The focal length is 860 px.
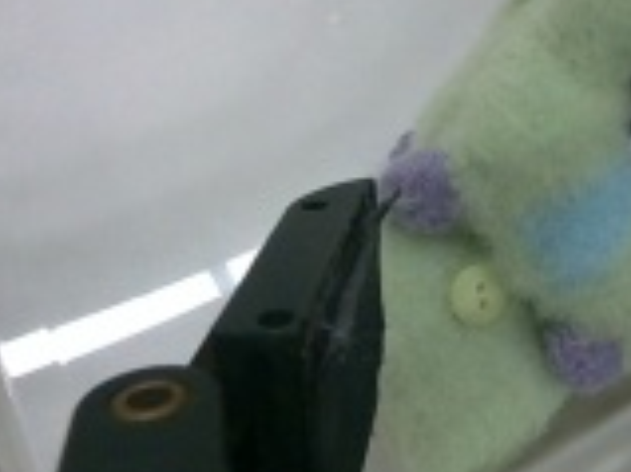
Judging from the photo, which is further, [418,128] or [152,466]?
[418,128]

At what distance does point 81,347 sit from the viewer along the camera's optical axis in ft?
0.610

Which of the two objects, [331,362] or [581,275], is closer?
[331,362]

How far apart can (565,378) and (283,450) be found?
97 mm

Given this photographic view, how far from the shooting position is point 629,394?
0.632 ft

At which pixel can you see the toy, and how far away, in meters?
(549,283), 0.154 meters

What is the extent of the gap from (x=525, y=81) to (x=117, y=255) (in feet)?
0.304

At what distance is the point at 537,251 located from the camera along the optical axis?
0.154m

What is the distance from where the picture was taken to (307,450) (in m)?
0.076

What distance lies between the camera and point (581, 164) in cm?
15.4

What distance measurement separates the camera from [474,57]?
6.80 inches

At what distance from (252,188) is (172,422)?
0.435ft

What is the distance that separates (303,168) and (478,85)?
0.179 ft

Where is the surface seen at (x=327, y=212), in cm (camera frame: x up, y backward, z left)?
(0.3, -9.8, -0.2)

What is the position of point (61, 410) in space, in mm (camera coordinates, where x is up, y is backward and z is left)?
(-33, -182, 47)

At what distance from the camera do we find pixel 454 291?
155 mm

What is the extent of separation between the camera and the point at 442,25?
0.723 ft

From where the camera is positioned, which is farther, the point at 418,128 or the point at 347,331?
the point at 418,128
